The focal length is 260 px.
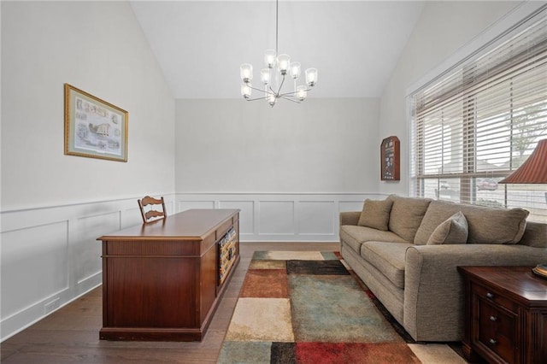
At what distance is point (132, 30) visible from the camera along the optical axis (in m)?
3.36

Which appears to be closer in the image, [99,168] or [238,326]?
[238,326]

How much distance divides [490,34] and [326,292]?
9.18 feet

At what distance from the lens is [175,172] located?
4730 mm

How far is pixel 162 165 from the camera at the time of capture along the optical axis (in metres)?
4.26

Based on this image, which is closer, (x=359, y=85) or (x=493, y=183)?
(x=493, y=183)

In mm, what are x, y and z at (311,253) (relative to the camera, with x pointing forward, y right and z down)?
(3949, 585, 1098)

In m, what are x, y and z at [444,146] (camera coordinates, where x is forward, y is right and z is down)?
(2.99, 1.99, -0.41)

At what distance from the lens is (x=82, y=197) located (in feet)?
8.34

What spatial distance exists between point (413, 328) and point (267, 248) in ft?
8.78

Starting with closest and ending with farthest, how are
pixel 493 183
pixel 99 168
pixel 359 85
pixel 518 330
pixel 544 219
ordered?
pixel 518 330
pixel 544 219
pixel 493 183
pixel 99 168
pixel 359 85

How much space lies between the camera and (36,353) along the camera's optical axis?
172 centimetres

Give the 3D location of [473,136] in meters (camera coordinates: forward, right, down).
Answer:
(2.56, 1.99, -0.46)

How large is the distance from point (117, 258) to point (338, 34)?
383cm

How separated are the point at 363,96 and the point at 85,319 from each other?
4.86 meters

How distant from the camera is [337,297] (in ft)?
8.08

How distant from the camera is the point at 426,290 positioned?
1736 millimetres

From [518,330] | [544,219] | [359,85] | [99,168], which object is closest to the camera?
[518,330]

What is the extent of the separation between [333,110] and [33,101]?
13.3ft

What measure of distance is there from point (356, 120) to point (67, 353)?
471 centimetres

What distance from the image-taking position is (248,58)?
13.1ft

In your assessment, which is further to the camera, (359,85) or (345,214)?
(359,85)

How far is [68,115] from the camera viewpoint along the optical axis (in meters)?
2.36
